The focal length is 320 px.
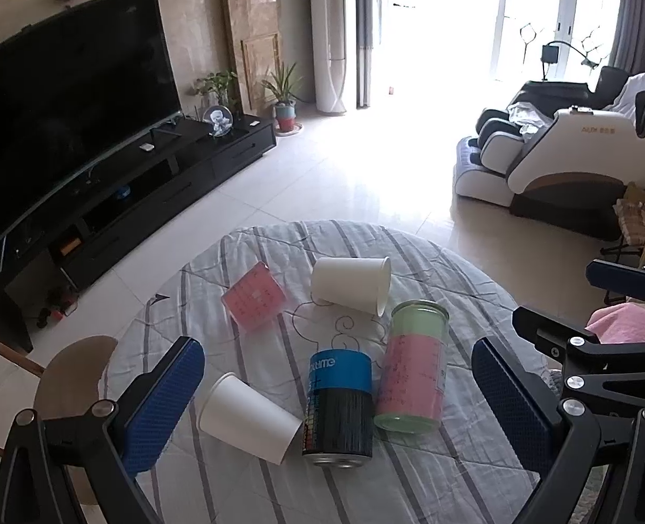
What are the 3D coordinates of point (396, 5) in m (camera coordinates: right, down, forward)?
(0.664, -2.382, 2.263)

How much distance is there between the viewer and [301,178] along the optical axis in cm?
185.8

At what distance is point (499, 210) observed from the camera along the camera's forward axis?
160.4 centimetres

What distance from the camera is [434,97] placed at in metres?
2.780

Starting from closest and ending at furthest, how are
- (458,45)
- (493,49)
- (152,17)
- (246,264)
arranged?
1. (246,264)
2. (152,17)
3. (493,49)
4. (458,45)

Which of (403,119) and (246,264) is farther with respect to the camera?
(403,119)

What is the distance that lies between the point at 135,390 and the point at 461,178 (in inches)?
70.49

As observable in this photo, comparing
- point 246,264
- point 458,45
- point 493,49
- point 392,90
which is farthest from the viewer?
point 392,90

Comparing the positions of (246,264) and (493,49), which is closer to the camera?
(246,264)

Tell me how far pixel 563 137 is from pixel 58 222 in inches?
91.38

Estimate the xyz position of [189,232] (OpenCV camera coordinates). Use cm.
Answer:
(-68.4, -14.8, 156.4)

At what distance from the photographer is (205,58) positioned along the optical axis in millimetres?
1679

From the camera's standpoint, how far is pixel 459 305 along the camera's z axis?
395 millimetres

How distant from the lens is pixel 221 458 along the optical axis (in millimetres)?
284

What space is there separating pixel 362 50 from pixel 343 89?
39.7 cm

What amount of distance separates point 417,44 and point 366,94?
0.759 m

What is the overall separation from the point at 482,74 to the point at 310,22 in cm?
153.0

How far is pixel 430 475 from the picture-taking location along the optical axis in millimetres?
260

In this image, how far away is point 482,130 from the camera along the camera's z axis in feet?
5.071

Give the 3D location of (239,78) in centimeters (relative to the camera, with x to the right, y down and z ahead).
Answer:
(-57.4, -122.7, 188.6)

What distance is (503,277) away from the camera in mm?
1297

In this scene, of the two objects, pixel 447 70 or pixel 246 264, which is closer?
pixel 246 264

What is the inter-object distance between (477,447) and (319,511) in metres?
0.173
